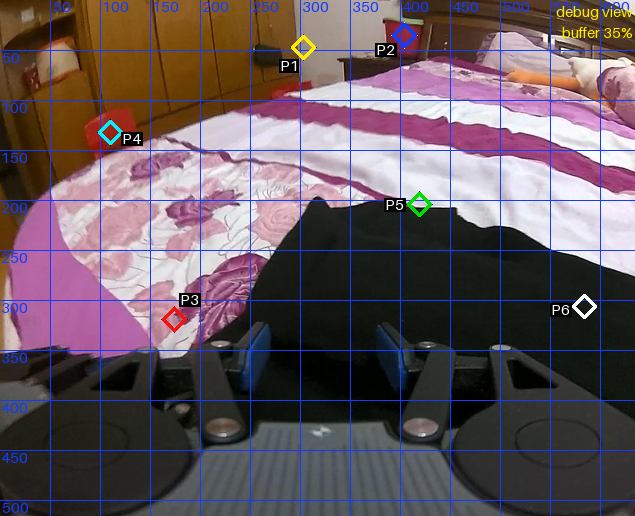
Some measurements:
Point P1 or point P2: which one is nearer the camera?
point P2
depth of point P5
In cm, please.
about 34.1 centimetres
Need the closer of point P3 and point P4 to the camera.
point P3
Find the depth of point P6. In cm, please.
about 19.1 centimetres
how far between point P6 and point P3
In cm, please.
about 31.0 centimetres
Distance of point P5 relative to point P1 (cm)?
about 252.9 centimetres
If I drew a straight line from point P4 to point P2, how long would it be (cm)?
about 169.4 centimetres
